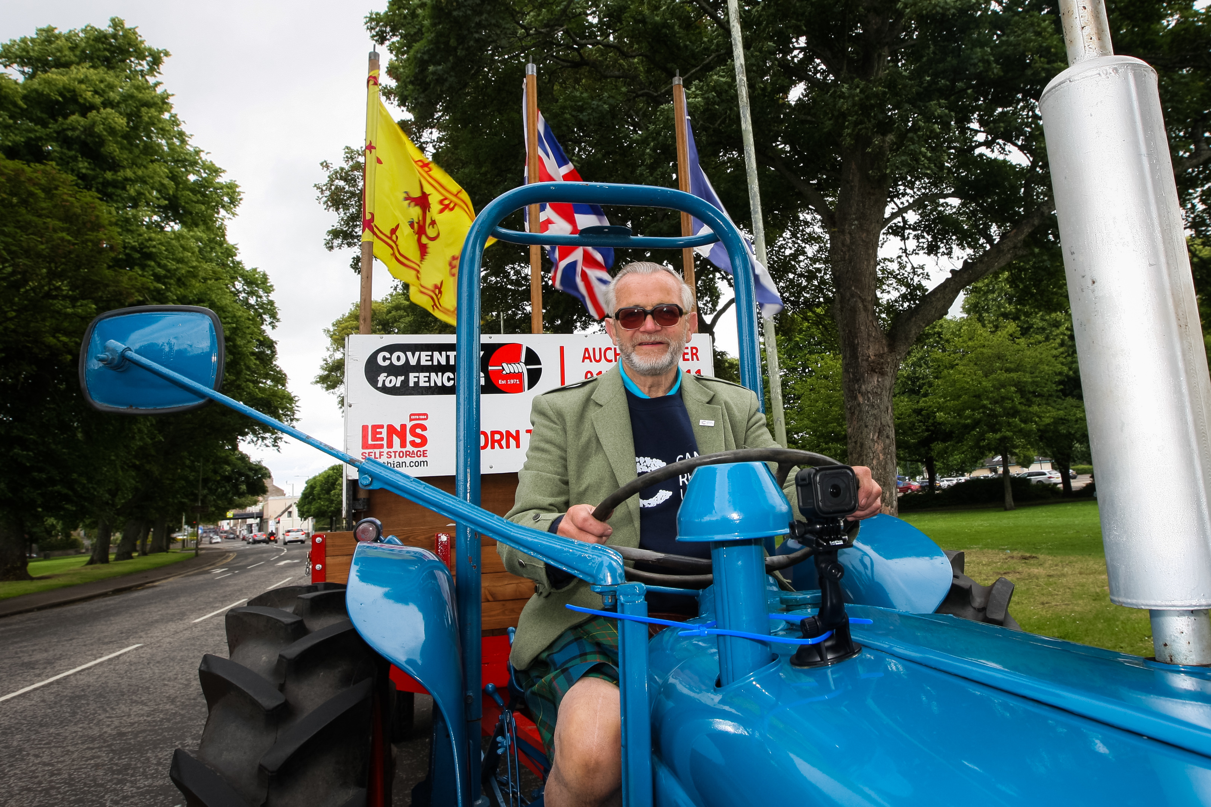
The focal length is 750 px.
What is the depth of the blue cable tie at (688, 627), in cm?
98.3
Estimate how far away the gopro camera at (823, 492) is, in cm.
97.1
